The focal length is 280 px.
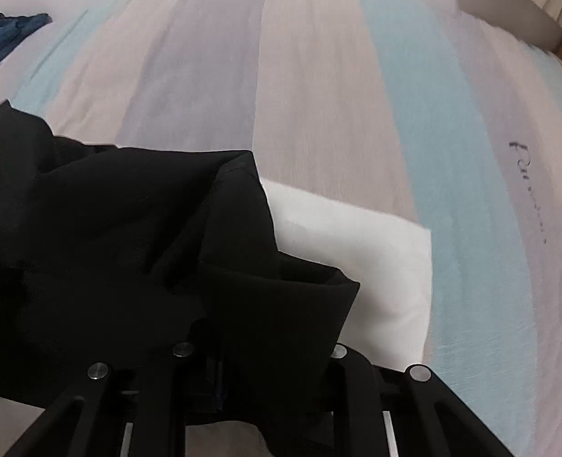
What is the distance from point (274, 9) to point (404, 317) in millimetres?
395

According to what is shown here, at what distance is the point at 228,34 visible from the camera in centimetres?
28.0

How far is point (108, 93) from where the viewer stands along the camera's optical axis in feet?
0.830

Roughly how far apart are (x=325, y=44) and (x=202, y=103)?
0.166 meters

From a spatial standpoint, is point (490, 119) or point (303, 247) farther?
point (490, 119)

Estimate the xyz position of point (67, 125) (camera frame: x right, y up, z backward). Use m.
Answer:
(-0.246, 0.122, -0.238)

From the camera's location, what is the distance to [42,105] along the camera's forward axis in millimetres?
252

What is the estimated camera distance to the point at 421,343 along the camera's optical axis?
0.159 metres

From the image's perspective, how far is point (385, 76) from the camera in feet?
0.867

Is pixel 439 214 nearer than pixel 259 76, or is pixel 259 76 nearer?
pixel 439 214

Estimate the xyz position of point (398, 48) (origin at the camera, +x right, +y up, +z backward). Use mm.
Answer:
(157, 233, -284)

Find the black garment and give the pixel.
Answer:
[110, 251]

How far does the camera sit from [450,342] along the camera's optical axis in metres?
0.162

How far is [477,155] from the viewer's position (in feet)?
0.780

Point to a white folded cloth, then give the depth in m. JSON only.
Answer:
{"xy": [354, 260], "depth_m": 0.185}

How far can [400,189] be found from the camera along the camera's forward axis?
0.217m

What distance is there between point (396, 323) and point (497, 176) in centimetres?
20.8

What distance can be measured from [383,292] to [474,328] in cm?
8.8

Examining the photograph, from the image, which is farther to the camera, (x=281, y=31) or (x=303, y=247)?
(x=281, y=31)
